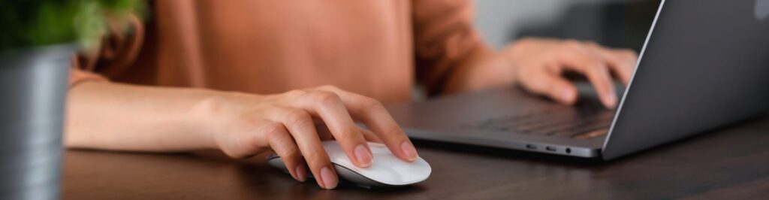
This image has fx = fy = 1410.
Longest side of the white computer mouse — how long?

Roughly 10.3 cm.

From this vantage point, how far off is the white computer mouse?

I'd estimate 88.7 cm.

